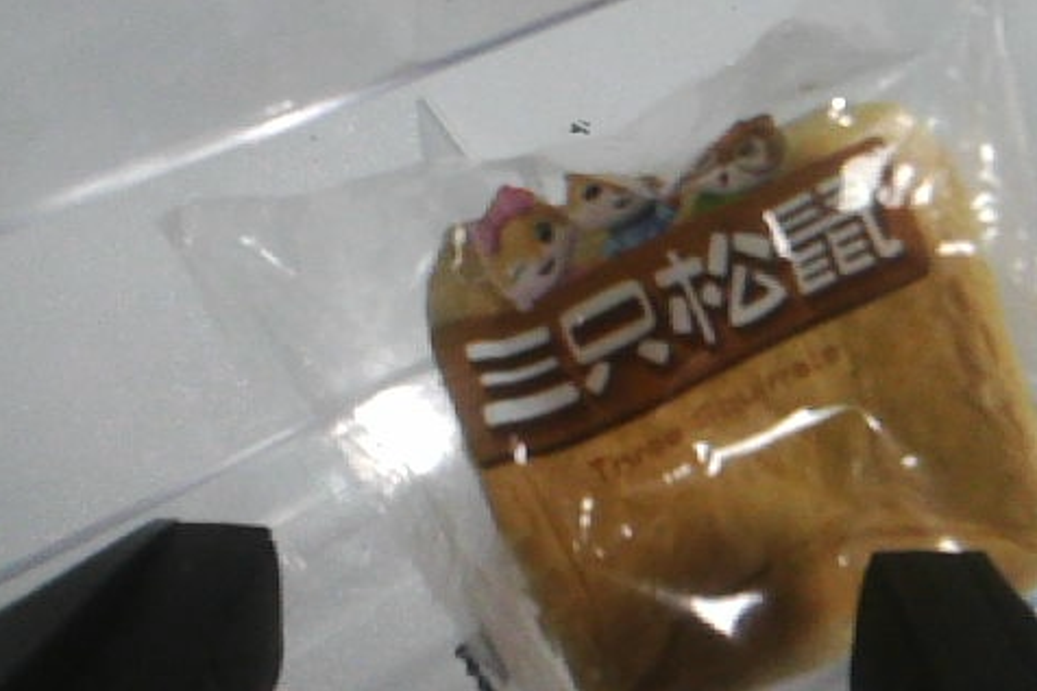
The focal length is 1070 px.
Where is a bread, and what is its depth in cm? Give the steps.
Position in the image: (696, 511)
Opposite edges: (489, 497), (1006, 332)
Size in pixels = sqrt((1006 - 489)**2 + (497 - 332)**2) = 543 px
Real size ~ 7.1 cm
Depth = focal length * real size / size in pixels = 1070 * 7.1 / 543 = 14.0 cm
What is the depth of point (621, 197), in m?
0.14
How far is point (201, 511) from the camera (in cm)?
29.0
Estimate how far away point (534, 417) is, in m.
0.14
